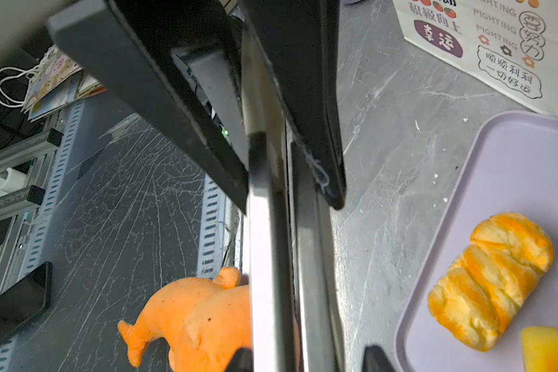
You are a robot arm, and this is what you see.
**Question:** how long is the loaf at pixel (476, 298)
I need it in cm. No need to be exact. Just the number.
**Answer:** 11

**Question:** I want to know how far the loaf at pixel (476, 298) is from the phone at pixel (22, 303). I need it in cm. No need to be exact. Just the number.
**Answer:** 66

